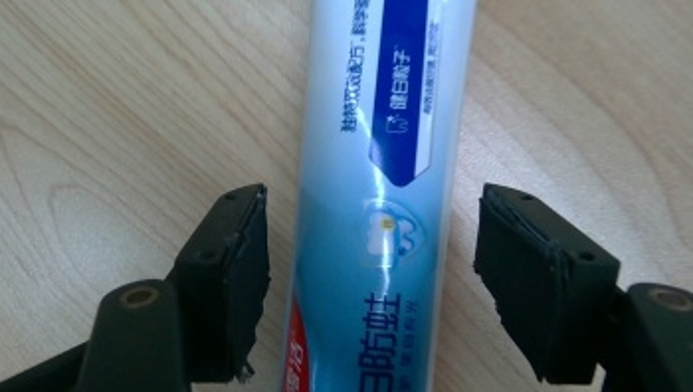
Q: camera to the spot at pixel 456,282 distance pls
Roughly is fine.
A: 0.13 metres
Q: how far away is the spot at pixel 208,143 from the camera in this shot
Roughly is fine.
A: 0.13 metres
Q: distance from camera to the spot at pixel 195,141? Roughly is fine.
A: 0.13 metres
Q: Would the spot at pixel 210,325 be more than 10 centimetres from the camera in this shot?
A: No
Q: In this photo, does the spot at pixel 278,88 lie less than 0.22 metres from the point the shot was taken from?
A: Yes
